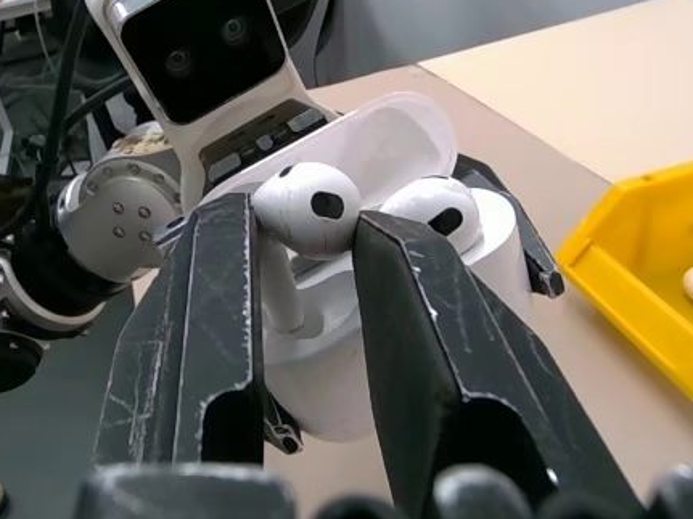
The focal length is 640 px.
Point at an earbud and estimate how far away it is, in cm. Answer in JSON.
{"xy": [436, 201], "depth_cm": 11.0}
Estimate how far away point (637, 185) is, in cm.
35.6
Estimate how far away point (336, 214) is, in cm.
9.3
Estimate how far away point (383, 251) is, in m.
0.08
